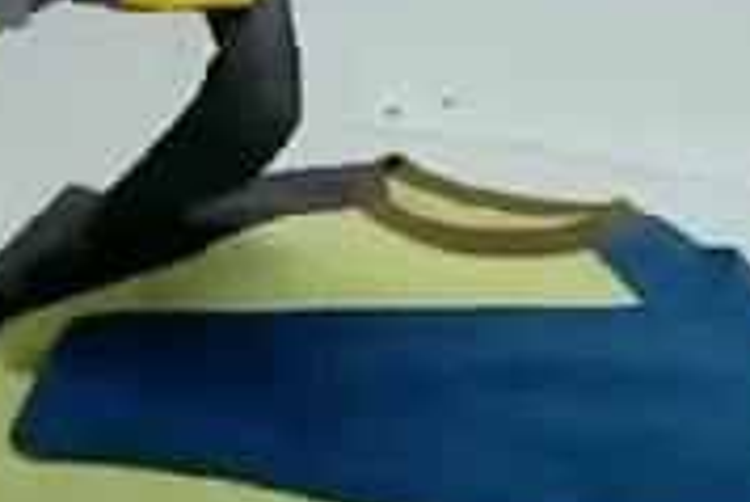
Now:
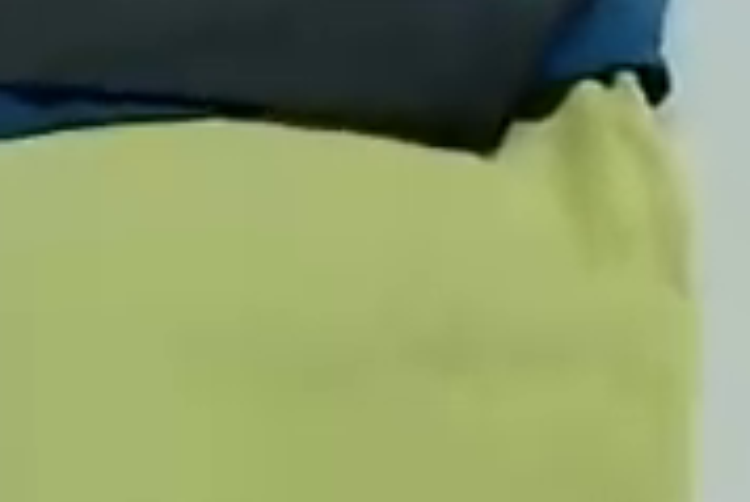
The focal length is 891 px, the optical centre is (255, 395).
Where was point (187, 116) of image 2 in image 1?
[346, 497]
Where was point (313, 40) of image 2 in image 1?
[477, 434]
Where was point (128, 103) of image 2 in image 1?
[290, 464]
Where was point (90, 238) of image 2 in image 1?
out of view
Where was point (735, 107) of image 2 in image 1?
out of view
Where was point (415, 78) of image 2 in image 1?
out of view
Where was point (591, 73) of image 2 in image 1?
out of view
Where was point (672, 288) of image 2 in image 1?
out of view
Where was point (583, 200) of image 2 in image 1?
out of view
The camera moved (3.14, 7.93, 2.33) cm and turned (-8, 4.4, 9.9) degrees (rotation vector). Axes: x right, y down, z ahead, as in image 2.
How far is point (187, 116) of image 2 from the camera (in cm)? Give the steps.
Match in image 1: (346, 497)
Lens distortion: too large to triangulate
Depth: about 27.7 cm
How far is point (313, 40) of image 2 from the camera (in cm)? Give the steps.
Match in image 1: (477, 434)
Lens distortion: too large to triangulate
Depth: about 28.2 cm
